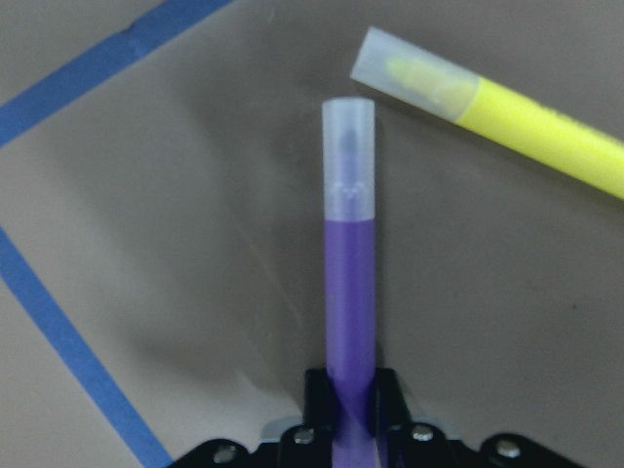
Input: quick q: the purple pen at (348, 293) under 4 inches from the cam?
A) No
B) Yes
Output: A
Input: What's the distance to pixel (35, 201) from the camera position?
A) 5.5 inches
B) 3.5 inches
C) 2.3 inches
Output: A
Input: does the camera sit more than 3 inches from pixel (575, 37)
A) Yes
B) No
Output: A
Input: Pixel (533, 50) is how far from the camera?
A) 5.6 inches
B) 3.1 inches
Output: A
Input: i need the depth for pixel (8, 168)
A) 5.4 inches
B) 8.6 inches
Output: A
Input: From the camera, how far is pixel (218, 175)?
A) 2.0 inches
B) 3.4 inches
C) 5.6 inches
D) 1.2 inches
Output: C
Input: Guess how far pixel (267, 360) is from the lens.
A) 4.2 inches
B) 6.0 inches
Output: B
